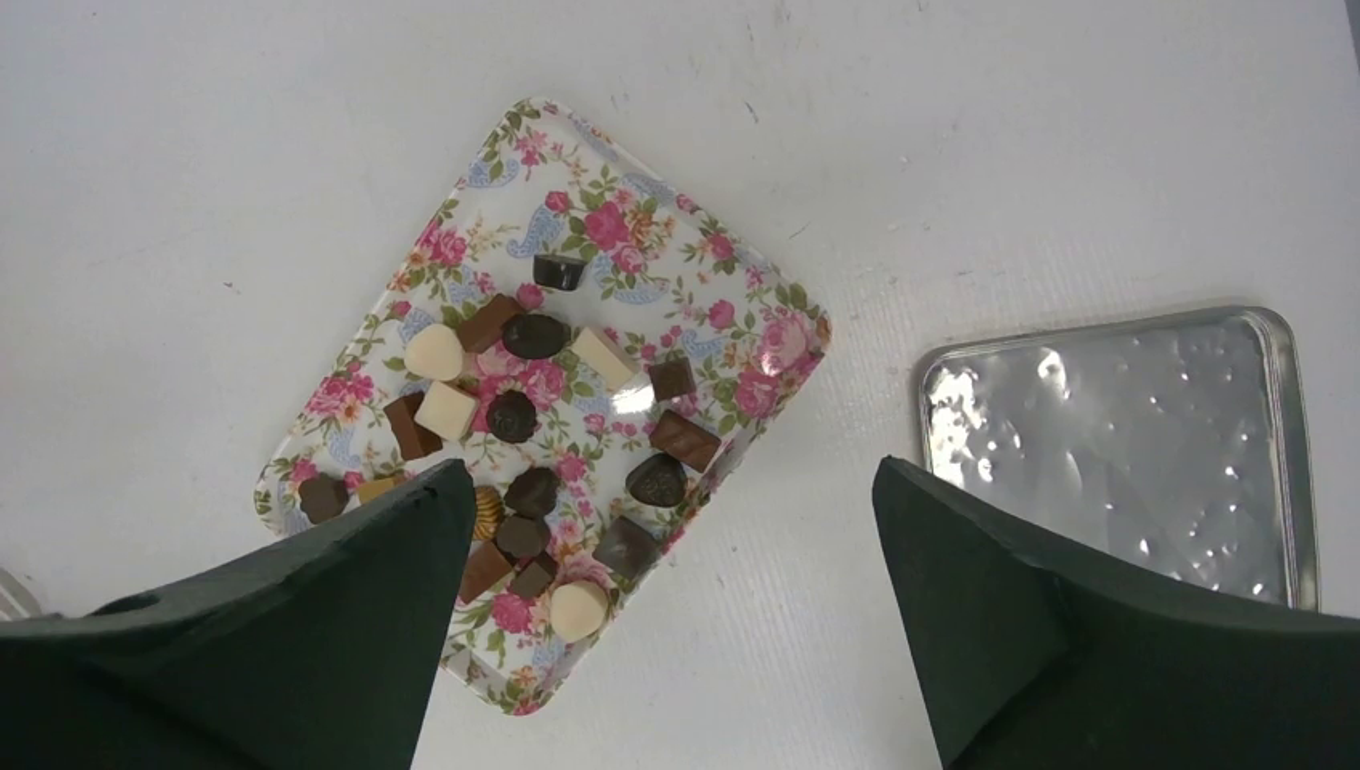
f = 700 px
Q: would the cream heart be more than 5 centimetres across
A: no
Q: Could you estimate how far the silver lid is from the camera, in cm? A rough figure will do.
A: Somewhere near 37 centimetres.
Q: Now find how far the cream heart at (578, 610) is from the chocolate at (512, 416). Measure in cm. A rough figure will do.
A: Somewhere around 11 centimetres.
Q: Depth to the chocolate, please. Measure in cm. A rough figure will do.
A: Approximately 38 centimetres.
